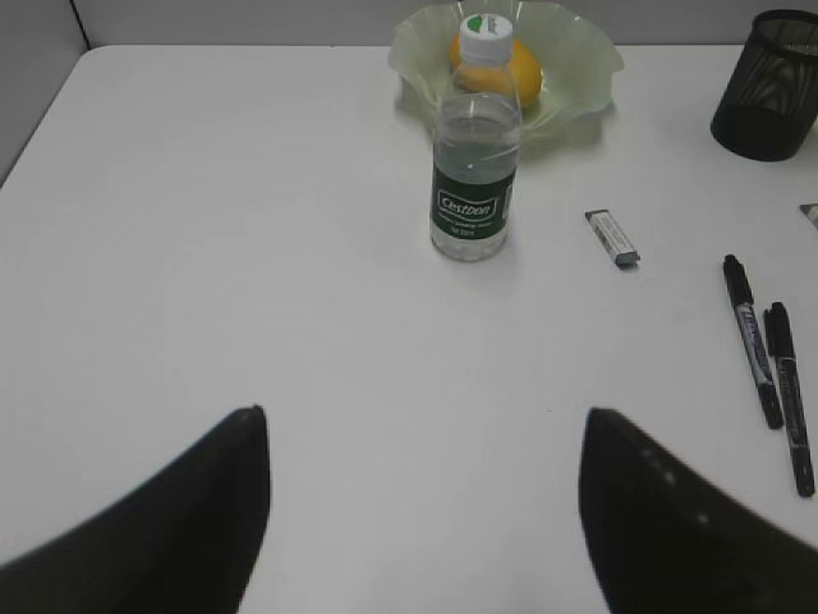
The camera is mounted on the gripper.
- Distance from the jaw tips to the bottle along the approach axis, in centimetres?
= 30.8
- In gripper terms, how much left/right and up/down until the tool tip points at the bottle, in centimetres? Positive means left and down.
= [-3.9, -3.0]
